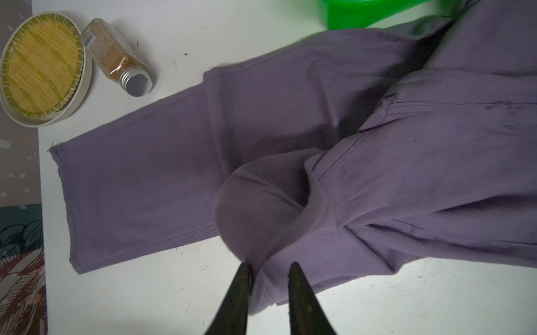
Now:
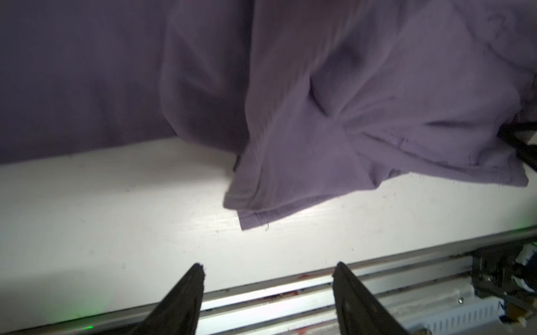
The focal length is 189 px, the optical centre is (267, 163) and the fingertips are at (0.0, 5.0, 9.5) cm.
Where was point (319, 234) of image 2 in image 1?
[350, 311]
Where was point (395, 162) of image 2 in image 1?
[412, 249]
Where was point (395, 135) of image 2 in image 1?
[405, 223]
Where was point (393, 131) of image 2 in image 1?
[401, 219]
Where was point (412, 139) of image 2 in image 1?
[423, 227]
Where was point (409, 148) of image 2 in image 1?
[425, 234]
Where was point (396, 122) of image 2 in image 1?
[399, 215]
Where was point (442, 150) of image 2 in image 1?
[472, 233]
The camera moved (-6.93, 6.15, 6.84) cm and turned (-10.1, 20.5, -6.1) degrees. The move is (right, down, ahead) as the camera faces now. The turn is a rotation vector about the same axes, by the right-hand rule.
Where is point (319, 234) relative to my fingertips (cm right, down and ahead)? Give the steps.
Same point in image 1: (350, 311)
Lens distortion: small
Corrected for the turn = (350, 311) rotated by (10.1, -20.5, 6.1) degrees = (262, 259)
Disparity in x = 262 − 319 = -57 px
Pixels from centre = 262 − 267 = -5 px
Depth = (focal length × move right − pixels from centre × move ahead) / disparity = (189 × (-6.93) − (-5) × 6.84) / (-57) = (-1309.77 − (-34.2)) / (-57) = -1275.57 / (-57) = 22.4 cm
Right of the camera ≈ 6.2 cm
Down from the camera ≈ 7.9 cm
From the fingertips = (right, down, depth) − fingertips = (6.2, 7.9, 22.4) − (0.0, 5.0, 9.5) = (6.2, 2.9, 12.9) cm
Between the fingers? no
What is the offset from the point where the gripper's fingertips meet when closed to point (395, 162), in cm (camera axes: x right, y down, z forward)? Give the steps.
Same point in image 1: (412, 249)
Lens distortion: small
Corrected for the turn = (412, 249) rotated by (10.1, -20.5, 6.1) degrees = (314, 209)
Disparity in x = 314 − 395 = -81 px
Pixels from centre = 314 − 267 = 47 px
Depth = (focal length × move right − pixels from centre × move ahead) / disparity = (189 × (-6.93) − 47 × 6.84) / (-81) = (-1309.77 − 321.48) / (-81) = -1631.25 / (-81) = 20.1 cm
Right of the camera = (x − centre x) × depth / focal length = (395 − 267) × 20.1 / 189 = 13.6 cm
Down from the camera = (y − centre y) × depth / focal length = (162 − 163) × 20.1 / 189 = -0.1 cm
From the fingertips = (right, down, depth) − fingertips = (13.6, -0.1, 20.1) − (0.0, 5.0, 9.5) = (13.6, -5.1, 10.6) cm
Between the fingers? no
